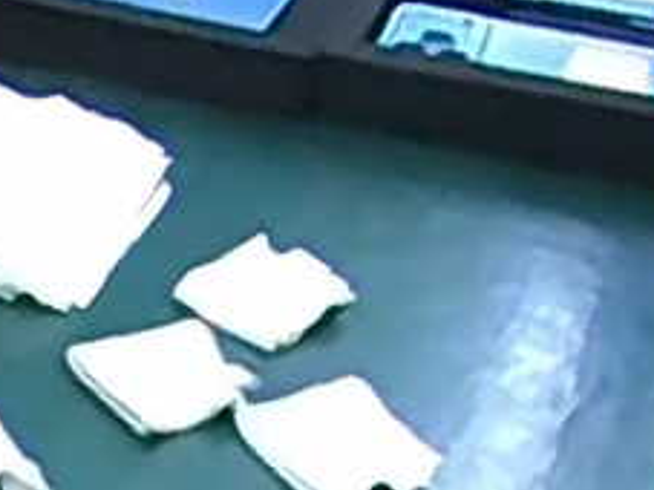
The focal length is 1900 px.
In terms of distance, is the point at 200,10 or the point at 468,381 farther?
the point at 200,10

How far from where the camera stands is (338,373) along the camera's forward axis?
0.663m

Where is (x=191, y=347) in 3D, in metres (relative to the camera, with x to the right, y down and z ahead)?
(-0.047, 0.036, 0.661)

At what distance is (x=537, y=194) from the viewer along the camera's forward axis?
80.3cm

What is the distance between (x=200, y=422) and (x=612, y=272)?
0.193 m

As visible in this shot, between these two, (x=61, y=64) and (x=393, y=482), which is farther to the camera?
(x=61, y=64)

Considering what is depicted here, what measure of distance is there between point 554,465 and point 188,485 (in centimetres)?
12.2

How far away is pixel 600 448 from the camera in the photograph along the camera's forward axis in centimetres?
64.8

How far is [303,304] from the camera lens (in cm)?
69.8

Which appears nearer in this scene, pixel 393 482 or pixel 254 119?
pixel 393 482

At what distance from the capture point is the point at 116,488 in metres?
0.605

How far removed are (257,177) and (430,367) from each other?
0.403ft

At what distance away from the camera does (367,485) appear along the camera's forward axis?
2.010 ft

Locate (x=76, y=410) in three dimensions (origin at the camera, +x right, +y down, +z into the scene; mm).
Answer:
(-83, 55, 629)

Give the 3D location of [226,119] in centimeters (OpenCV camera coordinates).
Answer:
(-4.3, -5.4, 81.3)

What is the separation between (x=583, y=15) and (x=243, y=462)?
1.188 feet

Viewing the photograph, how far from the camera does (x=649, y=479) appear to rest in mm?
633

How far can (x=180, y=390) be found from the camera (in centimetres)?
63.9

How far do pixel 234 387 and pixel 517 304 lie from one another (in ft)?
0.426

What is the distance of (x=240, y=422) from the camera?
2.081 feet

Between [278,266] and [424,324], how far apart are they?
60 millimetres
